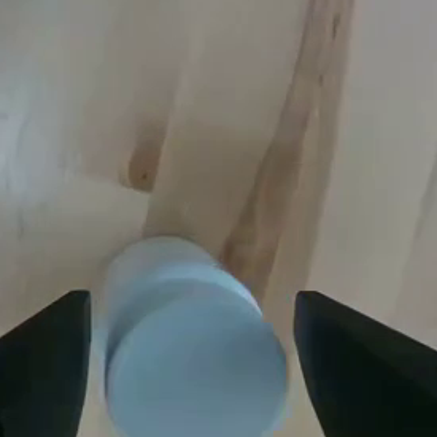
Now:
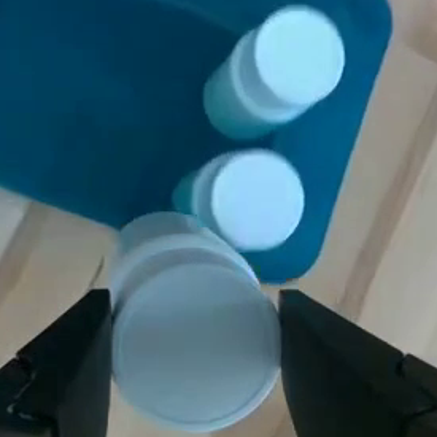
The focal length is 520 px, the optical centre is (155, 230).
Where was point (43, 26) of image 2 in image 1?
out of view
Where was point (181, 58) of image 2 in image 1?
out of view
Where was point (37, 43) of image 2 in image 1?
out of view
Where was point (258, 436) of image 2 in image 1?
[222, 202]
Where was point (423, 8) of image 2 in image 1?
out of view
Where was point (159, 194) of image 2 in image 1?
out of view
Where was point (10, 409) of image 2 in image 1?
on the gripper
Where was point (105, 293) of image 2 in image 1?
on the gripper
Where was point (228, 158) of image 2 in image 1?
out of view
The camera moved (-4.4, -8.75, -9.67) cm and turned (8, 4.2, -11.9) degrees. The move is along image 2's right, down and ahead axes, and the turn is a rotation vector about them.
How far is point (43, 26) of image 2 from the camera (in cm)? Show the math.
Match in image 1: out of view, so can't triangulate
Depth by eye ~ 24.9 cm
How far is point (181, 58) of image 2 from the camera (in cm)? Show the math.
Match in image 1: out of view, so can't triangulate
Depth by eye ~ 25.9 cm
